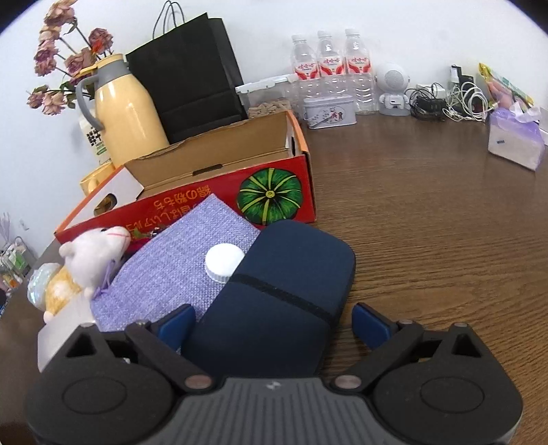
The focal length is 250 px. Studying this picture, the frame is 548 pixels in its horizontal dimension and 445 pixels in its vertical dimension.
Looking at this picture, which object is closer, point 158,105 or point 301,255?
point 301,255

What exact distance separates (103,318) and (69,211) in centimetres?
117.1

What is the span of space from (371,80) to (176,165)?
1.541 feet

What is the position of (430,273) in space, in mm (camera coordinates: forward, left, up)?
(164, -116, -20)

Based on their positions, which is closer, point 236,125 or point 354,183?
point 354,183

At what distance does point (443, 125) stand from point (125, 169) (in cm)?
65.0

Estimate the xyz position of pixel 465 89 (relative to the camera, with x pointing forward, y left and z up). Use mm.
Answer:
(398, -469, 386)

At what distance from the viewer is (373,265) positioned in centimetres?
18.6

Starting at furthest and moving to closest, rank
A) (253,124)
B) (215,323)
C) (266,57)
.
(266,57), (253,124), (215,323)

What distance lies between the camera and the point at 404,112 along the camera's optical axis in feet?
1.622

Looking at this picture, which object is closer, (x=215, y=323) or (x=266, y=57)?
(x=215, y=323)

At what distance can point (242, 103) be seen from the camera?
481 mm

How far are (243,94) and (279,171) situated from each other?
0.373m

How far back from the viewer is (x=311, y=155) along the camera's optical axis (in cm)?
38.1

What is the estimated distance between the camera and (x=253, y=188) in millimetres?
214

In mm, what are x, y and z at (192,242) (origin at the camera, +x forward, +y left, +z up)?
(186, 62, 4)

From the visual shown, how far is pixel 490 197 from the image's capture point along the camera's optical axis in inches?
8.22

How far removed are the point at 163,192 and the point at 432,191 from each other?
0.909ft

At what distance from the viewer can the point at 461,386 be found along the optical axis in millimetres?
44

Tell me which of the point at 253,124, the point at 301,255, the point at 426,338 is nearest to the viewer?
the point at 426,338

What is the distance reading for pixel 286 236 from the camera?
0.173 m

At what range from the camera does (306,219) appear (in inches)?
9.42

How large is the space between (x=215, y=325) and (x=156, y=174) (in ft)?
1.319
